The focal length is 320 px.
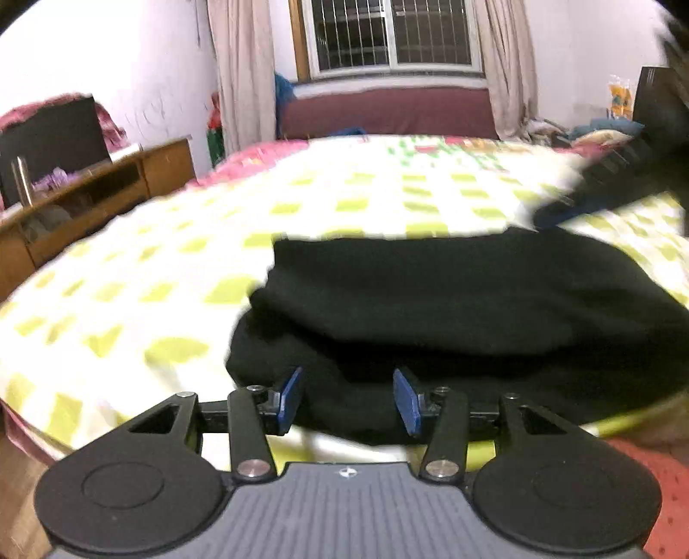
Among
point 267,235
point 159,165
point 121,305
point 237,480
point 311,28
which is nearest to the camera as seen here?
point 237,480

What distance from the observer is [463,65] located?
6.045 ft

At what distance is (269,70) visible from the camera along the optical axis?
6.265 feet

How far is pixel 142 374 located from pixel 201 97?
2588 millimetres

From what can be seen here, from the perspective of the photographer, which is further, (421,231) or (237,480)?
(421,231)

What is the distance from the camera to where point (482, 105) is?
5.908 ft

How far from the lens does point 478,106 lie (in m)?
1.81

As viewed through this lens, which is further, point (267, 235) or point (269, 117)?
point (269, 117)

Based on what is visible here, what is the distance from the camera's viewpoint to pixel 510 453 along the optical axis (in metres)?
0.06

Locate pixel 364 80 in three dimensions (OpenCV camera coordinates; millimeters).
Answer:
(121, -1640, 1990)

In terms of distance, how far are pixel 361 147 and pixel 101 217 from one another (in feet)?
3.36

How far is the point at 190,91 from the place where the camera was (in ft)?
5.97

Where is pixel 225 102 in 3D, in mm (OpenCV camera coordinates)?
(-924, -1495, 1972)

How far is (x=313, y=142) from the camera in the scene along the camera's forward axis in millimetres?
1294

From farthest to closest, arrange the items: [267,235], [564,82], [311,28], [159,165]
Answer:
[311,28] → [564,82] → [159,165] → [267,235]

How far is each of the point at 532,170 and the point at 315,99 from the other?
1.88m

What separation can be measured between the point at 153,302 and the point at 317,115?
219.2cm

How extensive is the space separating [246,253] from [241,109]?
2215mm

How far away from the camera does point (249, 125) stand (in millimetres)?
2079

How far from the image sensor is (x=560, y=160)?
84.0 centimetres

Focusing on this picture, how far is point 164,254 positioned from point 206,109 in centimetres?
232.7

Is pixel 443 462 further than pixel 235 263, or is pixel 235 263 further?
pixel 235 263

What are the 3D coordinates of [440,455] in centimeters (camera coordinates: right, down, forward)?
(2.1, 3.5, 6.5)
